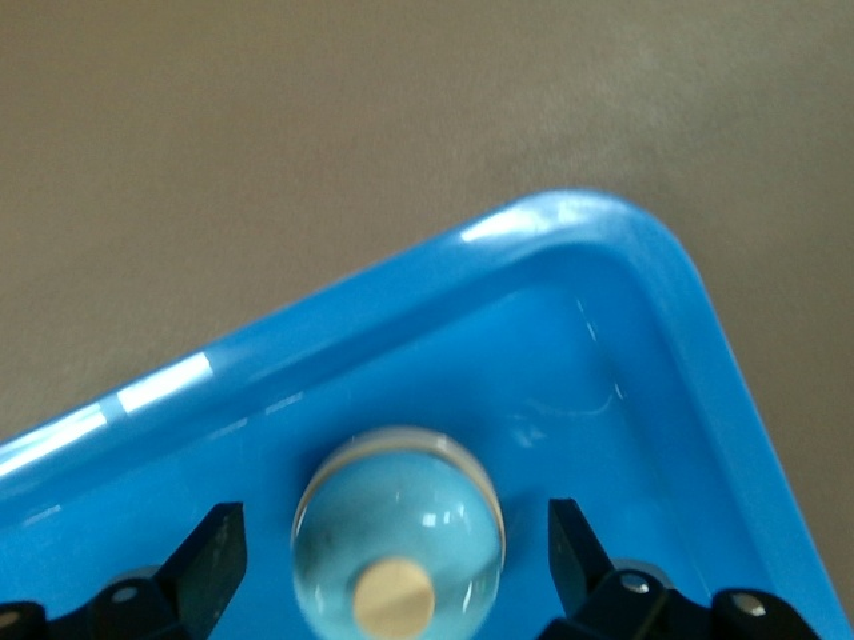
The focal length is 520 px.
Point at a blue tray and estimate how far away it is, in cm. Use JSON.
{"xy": [547, 334], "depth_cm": 16.4}
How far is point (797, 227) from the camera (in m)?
0.165
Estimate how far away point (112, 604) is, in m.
0.100
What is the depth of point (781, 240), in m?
0.165
